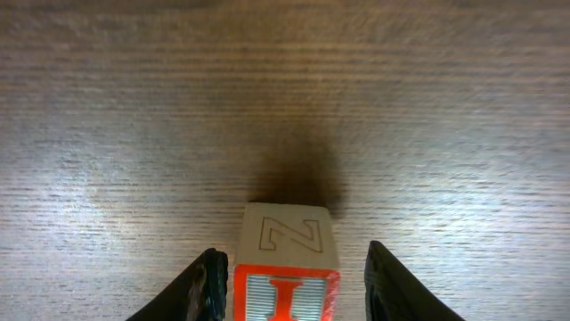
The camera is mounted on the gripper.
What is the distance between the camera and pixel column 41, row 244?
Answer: As far as I can tell, pixel column 41, row 244 is 11.5 cm from the camera.
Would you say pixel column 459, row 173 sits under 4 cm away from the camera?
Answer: no
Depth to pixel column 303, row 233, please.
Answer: The distance from the camera to pixel column 303, row 233 comes out to 9.2 cm.
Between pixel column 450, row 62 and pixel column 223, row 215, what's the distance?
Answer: As the crow flies, pixel column 450, row 62 to pixel column 223, row 215 is 9.0 cm.
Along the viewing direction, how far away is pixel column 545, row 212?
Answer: The distance between the lens and pixel column 545, row 212 is 10.6 cm.
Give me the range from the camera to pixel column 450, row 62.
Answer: From the lens, pixel column 450, row 62 is about 8.5 cm away.
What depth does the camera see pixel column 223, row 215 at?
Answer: Pixel column 223, row 215 sits 10.8 cm from the camera.
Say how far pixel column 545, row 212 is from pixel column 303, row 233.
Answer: distance from pixel column 545, row 212 to pixel column 303, row 233 is roughly 9.2 cm
